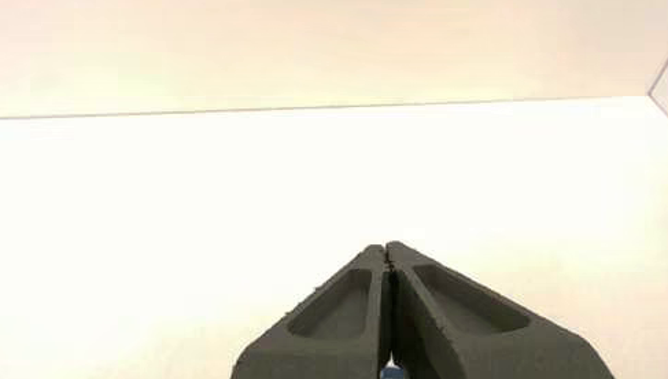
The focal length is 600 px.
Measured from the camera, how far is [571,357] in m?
0.079

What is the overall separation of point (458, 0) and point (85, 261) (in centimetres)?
50.8

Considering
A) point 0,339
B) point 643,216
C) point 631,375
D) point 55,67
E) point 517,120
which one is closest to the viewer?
point 0,339

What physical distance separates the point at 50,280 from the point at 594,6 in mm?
721

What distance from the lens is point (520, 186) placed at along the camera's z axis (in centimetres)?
73.8

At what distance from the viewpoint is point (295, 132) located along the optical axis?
74.4 centimetres

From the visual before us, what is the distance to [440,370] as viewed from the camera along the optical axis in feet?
0.300

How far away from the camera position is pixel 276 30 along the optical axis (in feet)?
2.239

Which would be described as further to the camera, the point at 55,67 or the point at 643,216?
the point at 643,216

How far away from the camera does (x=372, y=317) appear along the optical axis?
0.315 feet

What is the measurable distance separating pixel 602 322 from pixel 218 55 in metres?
0.512

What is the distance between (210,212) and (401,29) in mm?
319

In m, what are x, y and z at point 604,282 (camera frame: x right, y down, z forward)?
(0.298, 0.102, 0.651)

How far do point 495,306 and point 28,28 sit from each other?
2.114ft

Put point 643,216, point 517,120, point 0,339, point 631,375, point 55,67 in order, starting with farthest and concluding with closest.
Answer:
point 517,120
point 643,216
point 55,67
point 631,375
point 0,339

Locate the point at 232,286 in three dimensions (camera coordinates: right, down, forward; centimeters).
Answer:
(-9.7, 9.2, 57.8)

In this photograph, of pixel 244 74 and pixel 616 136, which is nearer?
pixel 244 74

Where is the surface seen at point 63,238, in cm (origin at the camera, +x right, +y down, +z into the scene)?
(-26.3, 4.7, 58.6)

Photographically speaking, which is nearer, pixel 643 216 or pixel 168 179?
pixel 168 179

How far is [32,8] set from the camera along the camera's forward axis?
0.597 metres

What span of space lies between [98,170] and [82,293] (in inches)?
6.13

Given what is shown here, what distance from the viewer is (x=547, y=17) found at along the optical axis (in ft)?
2.502

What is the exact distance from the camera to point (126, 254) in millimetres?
584
